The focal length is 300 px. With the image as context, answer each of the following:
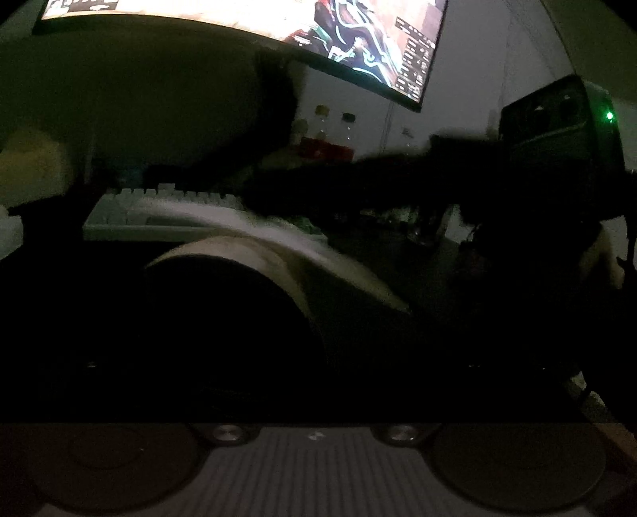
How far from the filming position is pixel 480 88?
2.431 feet

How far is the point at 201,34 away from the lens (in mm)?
250

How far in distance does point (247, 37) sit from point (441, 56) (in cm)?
67.3

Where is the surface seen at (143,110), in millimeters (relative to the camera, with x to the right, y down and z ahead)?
(-335, -321, 432)

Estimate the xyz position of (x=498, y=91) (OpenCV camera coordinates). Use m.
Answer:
(0.666, -0.684, 0.776)

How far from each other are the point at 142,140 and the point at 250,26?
328 millimetres

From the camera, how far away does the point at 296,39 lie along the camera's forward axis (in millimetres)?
298

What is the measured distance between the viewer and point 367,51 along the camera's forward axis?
0.349 meters

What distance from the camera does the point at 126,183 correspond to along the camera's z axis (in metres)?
0.395

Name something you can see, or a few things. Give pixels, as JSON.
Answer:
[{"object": "white tissue", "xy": [287, 239]}, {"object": "green LED", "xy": [609, 116]}, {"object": "paper cup", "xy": [247, 302]}]

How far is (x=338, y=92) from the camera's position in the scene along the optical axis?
1.950 feet

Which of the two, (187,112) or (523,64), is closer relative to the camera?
(187,112)

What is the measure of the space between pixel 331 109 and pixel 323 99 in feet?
0.106

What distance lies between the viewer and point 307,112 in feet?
1.939

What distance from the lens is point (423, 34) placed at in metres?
0.366

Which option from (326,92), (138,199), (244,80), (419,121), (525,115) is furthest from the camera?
(419,121)

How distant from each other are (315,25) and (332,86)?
1.000 feet

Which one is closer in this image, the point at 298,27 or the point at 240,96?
the point at 298,27
